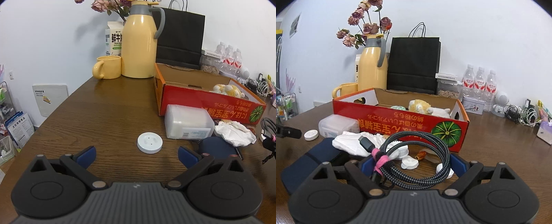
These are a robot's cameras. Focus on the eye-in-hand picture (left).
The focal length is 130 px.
[request] How wide should I open the fingers to get around the white round cap seen at (150, 142) (centimeters)? A rough figure will do. Leave out the unit.
[reply] 4
[request] The white round cap seen at (150, 142) vs the bench seen at (103, 112), which is nearer the lens?
[reply] white round cap
[request] what is distance between the white round cap seen at (150, 142) and the bench seen at (103, 112)
In centimeters, please. A rough figure will do. Leave out the unit.
[reply] 13
